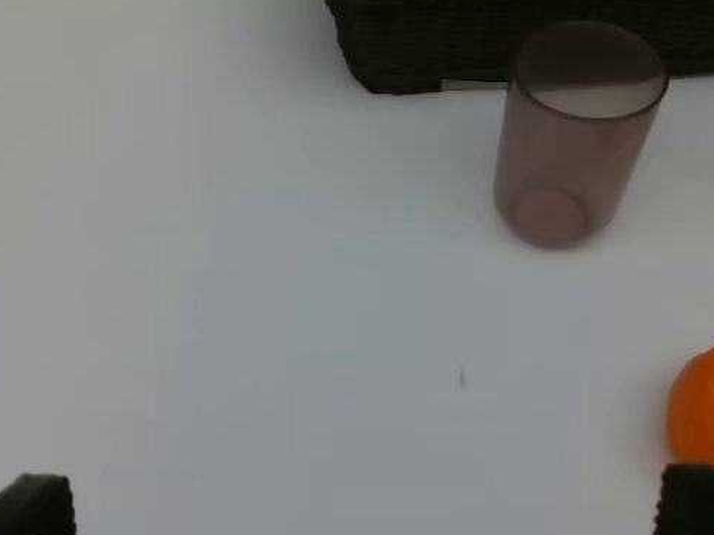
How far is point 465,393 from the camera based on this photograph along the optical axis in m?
0.42

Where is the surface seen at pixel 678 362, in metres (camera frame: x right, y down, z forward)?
(0.152, 0.045, 0.430)

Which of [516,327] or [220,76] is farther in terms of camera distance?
[220,76]

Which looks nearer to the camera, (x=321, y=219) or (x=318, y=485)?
(x=318, y=485)

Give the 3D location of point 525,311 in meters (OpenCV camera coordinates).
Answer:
(0.084, 0.022, 0.449)

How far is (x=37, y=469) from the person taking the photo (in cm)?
39.1

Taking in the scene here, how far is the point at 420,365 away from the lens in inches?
16.84

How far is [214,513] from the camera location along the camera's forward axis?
37.8 centimetres

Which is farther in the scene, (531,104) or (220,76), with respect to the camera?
(220,76)

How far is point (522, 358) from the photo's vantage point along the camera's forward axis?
16.97 inches

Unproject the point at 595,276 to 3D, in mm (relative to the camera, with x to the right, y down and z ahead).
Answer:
(122, 5, 463)

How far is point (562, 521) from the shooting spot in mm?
379

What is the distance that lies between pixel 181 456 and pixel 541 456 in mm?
160

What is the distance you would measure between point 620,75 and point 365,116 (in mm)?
175

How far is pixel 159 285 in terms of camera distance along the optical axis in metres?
0.46

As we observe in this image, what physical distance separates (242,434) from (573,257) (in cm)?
19.6

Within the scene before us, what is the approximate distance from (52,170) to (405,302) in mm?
222

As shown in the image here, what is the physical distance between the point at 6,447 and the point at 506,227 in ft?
0.89

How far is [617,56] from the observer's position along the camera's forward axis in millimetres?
408

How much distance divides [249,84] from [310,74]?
3.9 cm

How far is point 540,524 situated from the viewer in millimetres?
378
